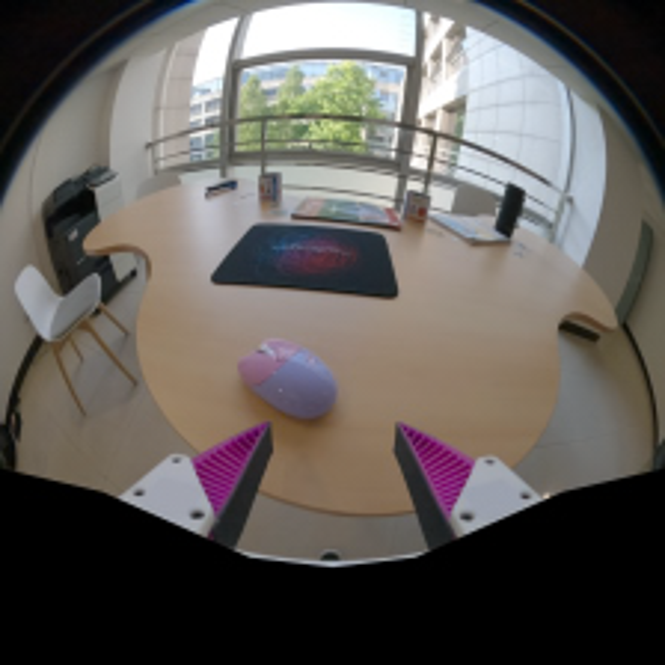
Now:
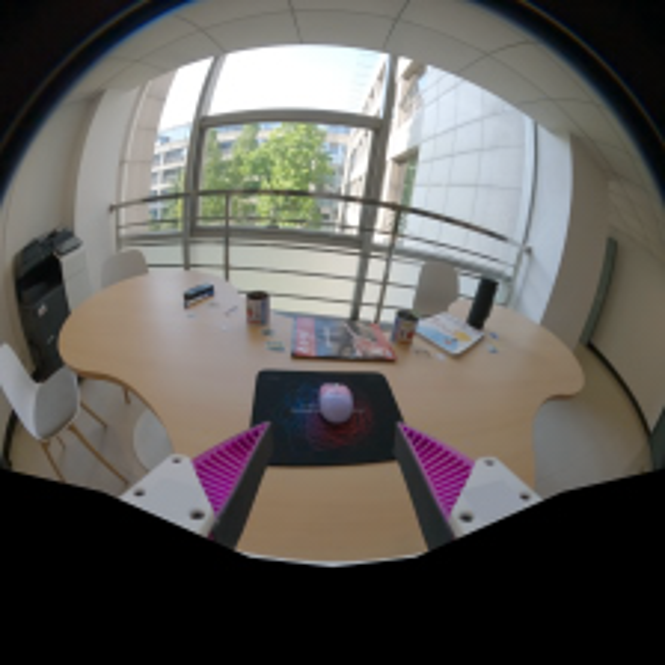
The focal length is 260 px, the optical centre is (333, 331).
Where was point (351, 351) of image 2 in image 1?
[355, 218]
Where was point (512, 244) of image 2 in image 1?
[554, 190]
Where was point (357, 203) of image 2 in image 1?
[394, 127]
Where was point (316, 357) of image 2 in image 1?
[316, 218]
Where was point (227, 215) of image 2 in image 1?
[262, 138]
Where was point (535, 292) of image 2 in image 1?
[576, 242]
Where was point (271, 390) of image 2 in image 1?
[260, 235]
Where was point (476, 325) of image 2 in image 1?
[503, 231]
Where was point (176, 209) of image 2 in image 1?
[214, 139]
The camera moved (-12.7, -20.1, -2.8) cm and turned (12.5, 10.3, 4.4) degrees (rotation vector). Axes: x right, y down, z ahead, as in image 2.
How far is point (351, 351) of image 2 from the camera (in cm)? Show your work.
Same point in image 1: (355, 218)
Lens distortion: too large to triangulate
Estimated depth ≈ 68.8 cm
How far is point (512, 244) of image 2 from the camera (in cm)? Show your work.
Same point in image 1: (554, 190)
Lens distortion: too large to triangulate
Estimated depth ≈ 191.1 cm
